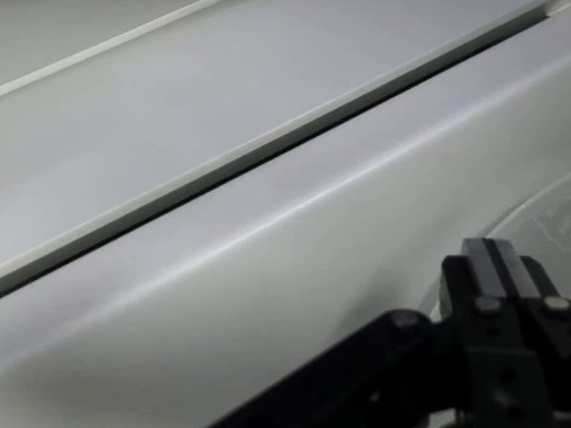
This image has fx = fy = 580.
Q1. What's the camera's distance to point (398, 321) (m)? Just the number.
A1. 0.12

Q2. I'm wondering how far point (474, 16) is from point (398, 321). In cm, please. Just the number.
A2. 22

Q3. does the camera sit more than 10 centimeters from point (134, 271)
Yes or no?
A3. yes

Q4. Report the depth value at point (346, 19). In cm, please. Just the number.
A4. 33

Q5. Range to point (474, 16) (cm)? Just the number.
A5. 28

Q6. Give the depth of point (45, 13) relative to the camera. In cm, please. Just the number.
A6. 51

